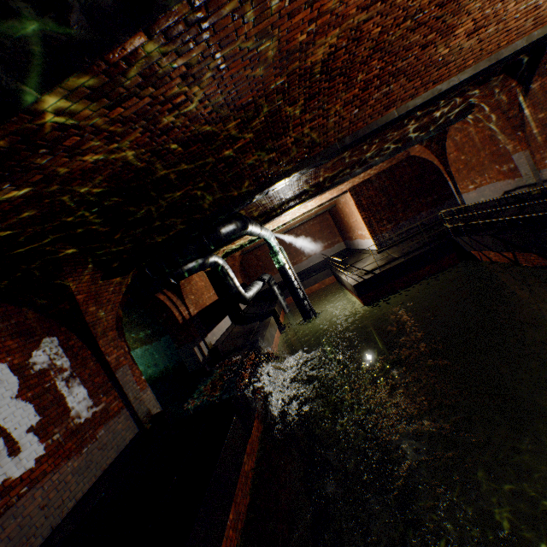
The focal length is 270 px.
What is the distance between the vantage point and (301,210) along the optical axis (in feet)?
49.3

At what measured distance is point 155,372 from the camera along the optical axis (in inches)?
472

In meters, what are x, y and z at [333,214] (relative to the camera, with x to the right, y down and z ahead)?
(5.02, -4.94, 22.77)

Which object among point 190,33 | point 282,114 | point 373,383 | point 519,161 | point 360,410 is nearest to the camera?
point 190,33

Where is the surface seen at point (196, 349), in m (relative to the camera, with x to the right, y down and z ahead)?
(-3.12, 3.09, 11.05)

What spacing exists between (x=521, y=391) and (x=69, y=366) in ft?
44.6

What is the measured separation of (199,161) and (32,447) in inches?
217

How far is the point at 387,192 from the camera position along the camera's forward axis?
49.0 feet

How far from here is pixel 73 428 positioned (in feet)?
17.5

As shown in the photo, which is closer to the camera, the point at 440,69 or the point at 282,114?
the point at 282,114

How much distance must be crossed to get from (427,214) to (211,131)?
48.0 feet

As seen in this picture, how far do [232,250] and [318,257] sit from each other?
1145cm

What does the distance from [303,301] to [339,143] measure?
36.8 feet

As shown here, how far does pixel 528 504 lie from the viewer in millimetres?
6621

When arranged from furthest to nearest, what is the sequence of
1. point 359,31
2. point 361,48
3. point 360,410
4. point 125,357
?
point 360,410
point 125,357
point 361,48
point 359,31

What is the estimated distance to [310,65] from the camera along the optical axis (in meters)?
3.26

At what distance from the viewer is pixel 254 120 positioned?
382 centimetres

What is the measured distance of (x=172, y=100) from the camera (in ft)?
8.46

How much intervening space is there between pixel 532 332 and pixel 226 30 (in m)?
14.1

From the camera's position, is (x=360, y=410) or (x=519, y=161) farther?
(x=360, y=410)

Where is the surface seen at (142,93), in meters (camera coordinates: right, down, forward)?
(-1.07, -1.47, 2.23)

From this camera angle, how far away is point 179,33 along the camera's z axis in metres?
1.81
